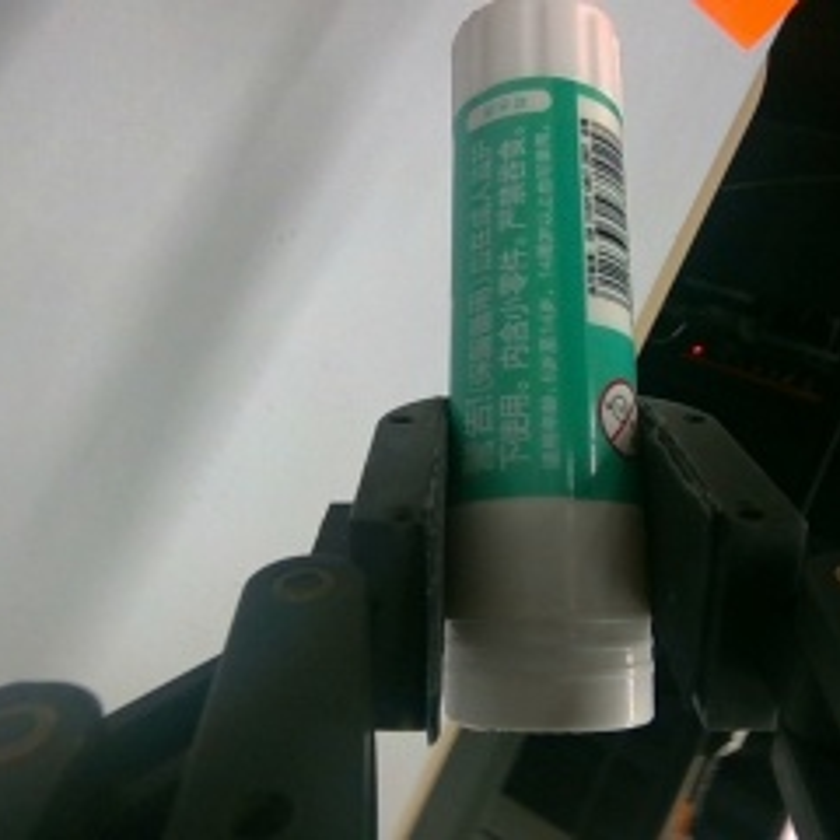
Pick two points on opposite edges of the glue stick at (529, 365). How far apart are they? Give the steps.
Physical size ~ 2.0 cm
Opposite edges: (453, 365), (631, 365)
Size in pixels = 631 - 453 = 178 px
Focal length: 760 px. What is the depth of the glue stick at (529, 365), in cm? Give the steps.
Depth = focal length * physical size / size in pixels = 760 * 2.0 / 178 = 8.5 cm
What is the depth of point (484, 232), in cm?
8.5
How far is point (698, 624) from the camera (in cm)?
7.2
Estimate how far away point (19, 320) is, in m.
0.140
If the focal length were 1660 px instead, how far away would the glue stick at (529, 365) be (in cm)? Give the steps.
Depth = focal length * physical size / size in pixels = 1660 * 2.0 / 178 = 18.7 cm
